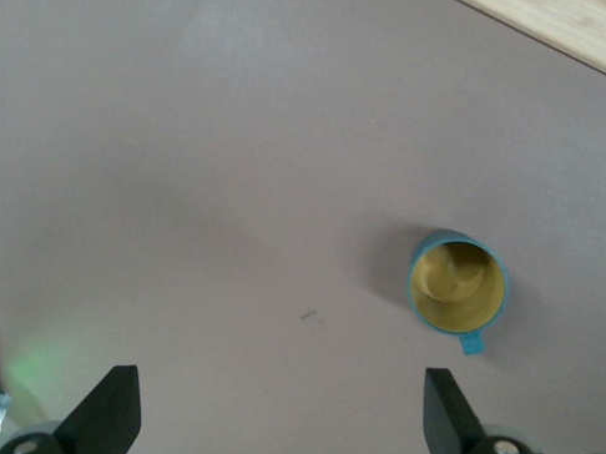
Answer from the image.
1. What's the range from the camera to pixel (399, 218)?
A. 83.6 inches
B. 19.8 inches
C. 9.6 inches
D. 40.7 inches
B.
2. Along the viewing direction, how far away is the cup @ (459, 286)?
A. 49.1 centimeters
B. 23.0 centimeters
A.
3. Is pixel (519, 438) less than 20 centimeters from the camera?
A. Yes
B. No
B.
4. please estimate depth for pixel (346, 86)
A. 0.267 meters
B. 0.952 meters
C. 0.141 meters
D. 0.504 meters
D.
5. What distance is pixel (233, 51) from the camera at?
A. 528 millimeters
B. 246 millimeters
A.
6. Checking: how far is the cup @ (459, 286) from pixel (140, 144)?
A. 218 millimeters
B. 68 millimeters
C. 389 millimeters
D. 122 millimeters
C.
